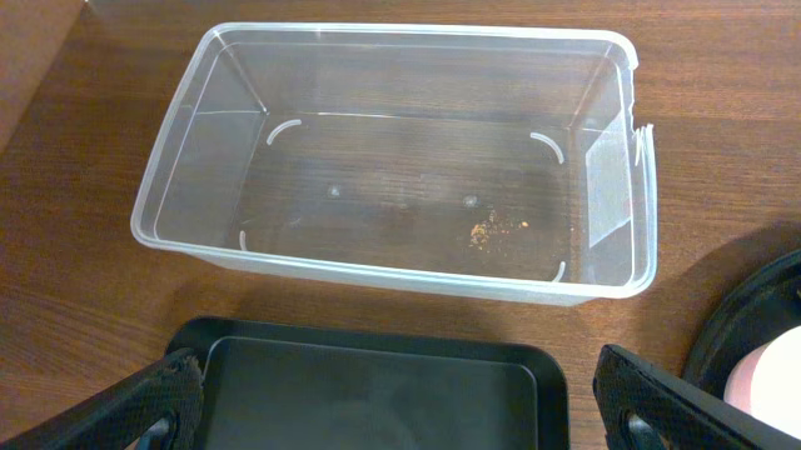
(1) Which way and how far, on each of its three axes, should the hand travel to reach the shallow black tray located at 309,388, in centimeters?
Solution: left by 6.9, down by 16.9, forward by 14.6
